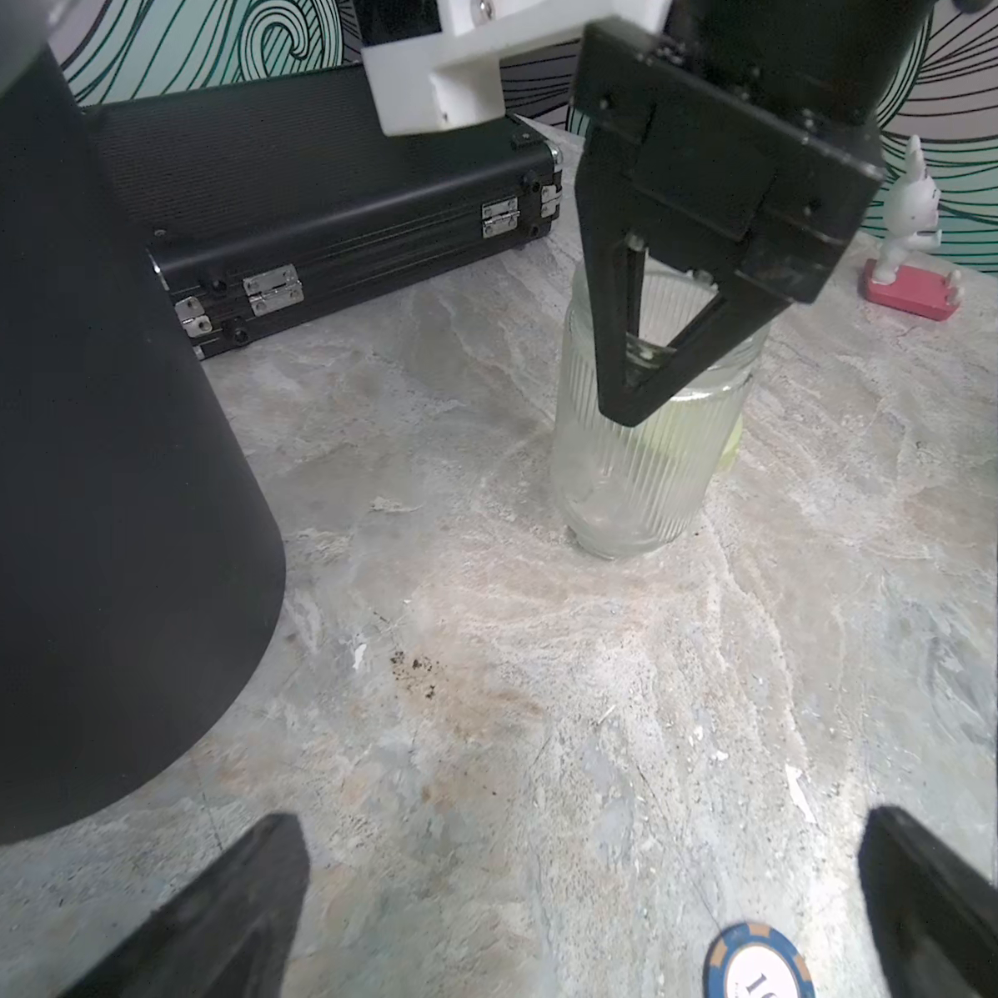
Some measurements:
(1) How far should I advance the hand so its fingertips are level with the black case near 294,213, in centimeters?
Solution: approx. 33 cm
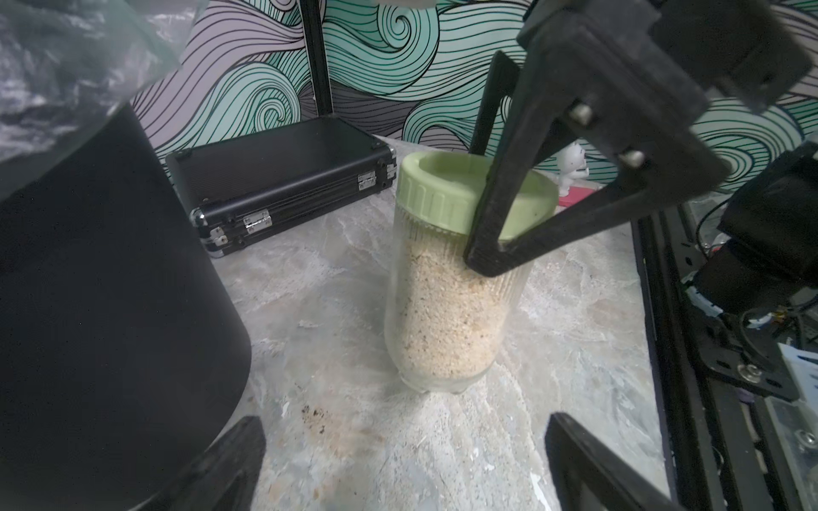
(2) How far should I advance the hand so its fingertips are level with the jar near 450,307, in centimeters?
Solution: approx. 6 cm
